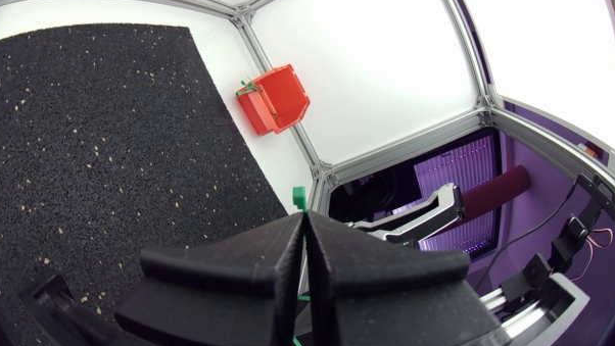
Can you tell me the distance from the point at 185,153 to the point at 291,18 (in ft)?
2.127

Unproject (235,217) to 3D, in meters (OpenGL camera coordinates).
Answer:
(-0.125, -0.080, -0.385)

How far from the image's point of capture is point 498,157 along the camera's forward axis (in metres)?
2.237

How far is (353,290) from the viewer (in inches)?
1.49

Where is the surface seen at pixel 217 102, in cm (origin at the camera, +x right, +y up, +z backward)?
(-18.9, 14.5, -44.1)

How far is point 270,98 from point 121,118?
0.545 meters

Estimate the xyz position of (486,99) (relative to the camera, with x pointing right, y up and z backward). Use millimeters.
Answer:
(688, 264, -656)

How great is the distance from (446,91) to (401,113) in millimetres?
207

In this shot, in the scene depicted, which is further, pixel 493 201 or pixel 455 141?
pixel 455 141

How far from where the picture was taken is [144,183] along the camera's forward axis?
23.6 cm

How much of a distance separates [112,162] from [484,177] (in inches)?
139.12

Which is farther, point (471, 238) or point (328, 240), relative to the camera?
point (471, 238)

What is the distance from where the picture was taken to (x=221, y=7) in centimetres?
53.4

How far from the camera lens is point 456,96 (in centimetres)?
72.2

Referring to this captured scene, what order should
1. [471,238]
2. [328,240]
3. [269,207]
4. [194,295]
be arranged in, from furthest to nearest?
1. [471,238]
2. [269,207]
3. [328,240]
4. [194,295]

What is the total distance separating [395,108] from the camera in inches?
31.01

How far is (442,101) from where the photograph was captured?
2.437 feet

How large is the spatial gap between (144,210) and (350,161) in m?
0.754

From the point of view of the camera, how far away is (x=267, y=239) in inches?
2.49

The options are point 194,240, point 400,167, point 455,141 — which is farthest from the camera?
point 455,141

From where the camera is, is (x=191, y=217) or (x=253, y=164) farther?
(x=253, y=164)

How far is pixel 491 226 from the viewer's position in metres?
2.791

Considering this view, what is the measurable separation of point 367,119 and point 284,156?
348 mm
